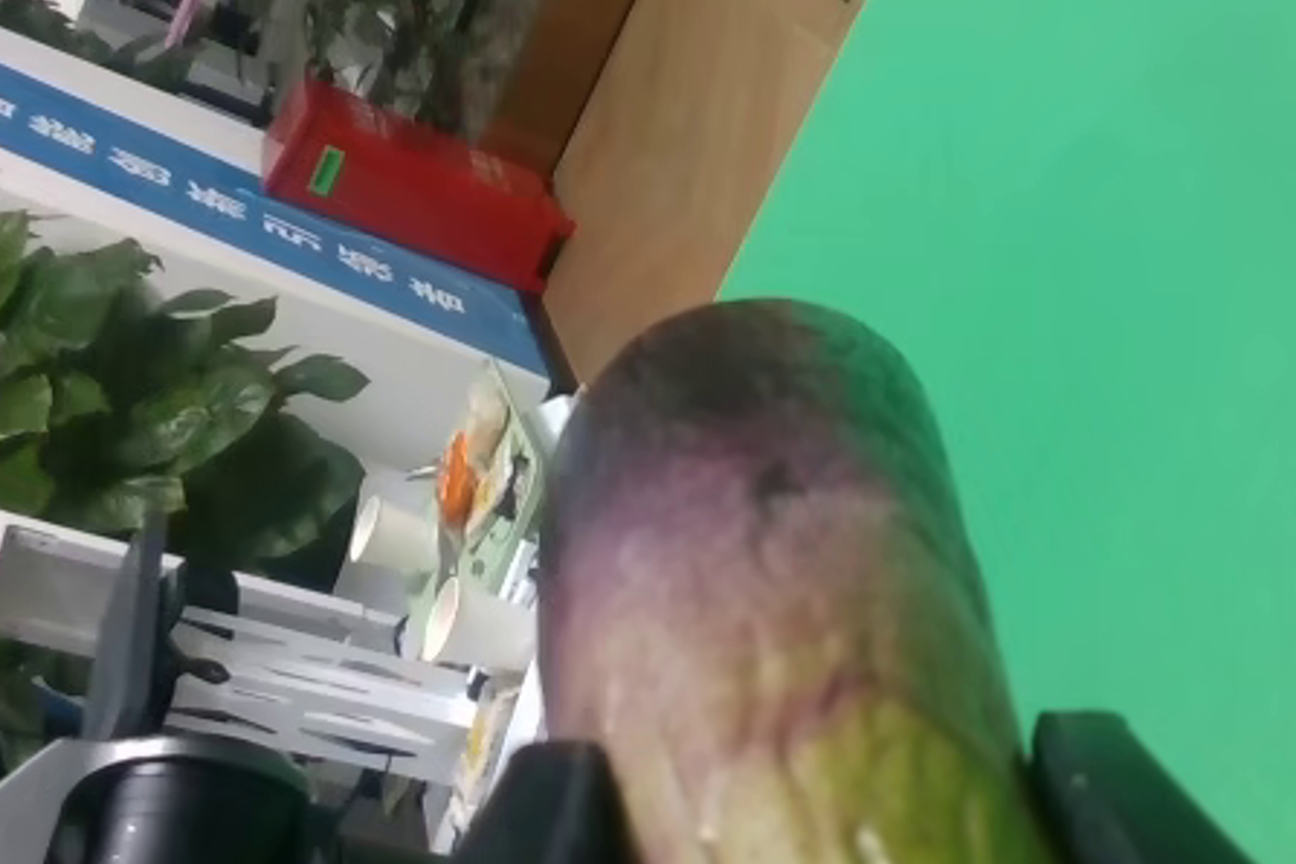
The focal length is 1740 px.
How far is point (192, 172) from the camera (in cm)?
290.5
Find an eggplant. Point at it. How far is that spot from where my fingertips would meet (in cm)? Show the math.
Where the fingertips would meet: at (853, 800), depth: about 12.0 cm
Eggplant: at (769, 639), depth: about 10.9 cm
Forward = object depth - fingertip depth = 10.9 - 12.0 = -1.1 cm
Right of the fingertips: about -0.6 cm
Down from the fingertips: about -1.3 cm
Distance = sqrt(forward^2 + right^2 + down^2) = sqrt((-1.1)^2 + (-0.6)^2 + (-1.3)^2) = 1.8 cm
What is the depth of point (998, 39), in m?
0.62
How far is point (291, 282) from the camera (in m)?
2.58
